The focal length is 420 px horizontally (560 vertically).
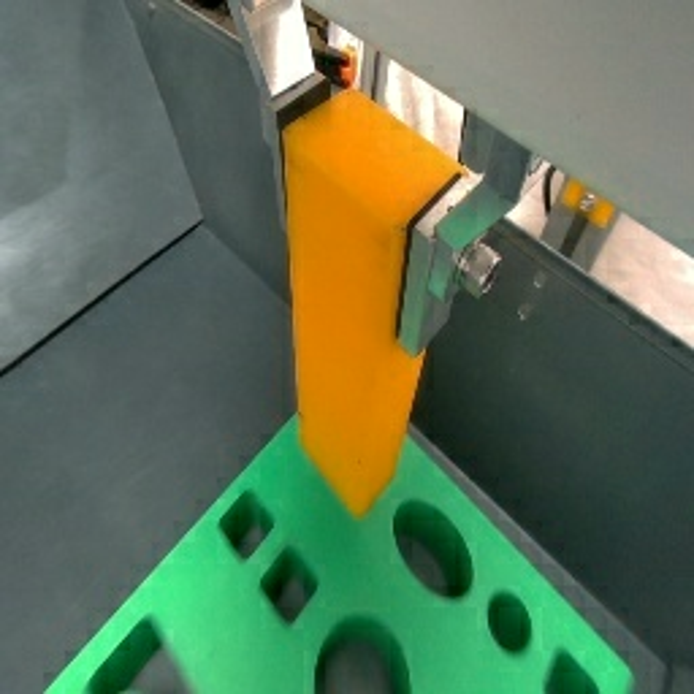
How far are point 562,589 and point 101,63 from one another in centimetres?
53.3

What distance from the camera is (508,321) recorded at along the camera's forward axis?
28.9cm

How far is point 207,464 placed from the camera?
0.33 metres

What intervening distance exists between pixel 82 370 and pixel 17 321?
62 millimetres

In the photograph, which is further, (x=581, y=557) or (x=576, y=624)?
(x=581, y=557)

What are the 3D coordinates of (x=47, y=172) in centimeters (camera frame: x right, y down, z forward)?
(-26.5, -11.9, 38.0)

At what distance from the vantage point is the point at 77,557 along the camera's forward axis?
29.4 cm

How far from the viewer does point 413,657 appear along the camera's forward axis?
0.24 metres

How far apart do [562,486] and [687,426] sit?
0.266ft

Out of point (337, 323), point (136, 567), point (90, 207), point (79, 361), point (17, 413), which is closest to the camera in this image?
point (337, 323)

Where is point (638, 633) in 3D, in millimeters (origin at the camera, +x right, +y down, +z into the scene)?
(210, 151, 295)

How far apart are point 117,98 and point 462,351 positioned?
378mm

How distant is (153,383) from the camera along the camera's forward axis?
36.5 centimetres

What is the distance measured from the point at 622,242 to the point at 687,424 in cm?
13.5

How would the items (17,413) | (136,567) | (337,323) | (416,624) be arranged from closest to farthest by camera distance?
(337,323) → (416,624) → (136,567) → (17,413)

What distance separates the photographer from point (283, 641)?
0.23 meters

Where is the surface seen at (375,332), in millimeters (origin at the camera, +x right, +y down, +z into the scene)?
(12, -4, 141)

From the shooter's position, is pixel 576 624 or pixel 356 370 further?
pixel 576 624

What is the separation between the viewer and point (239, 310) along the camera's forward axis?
411 millimetres

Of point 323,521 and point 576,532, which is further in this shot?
point 576,532

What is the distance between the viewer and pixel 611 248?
337 mm

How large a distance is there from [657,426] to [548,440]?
6.4 cm

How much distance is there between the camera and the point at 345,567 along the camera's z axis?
0.842 feet
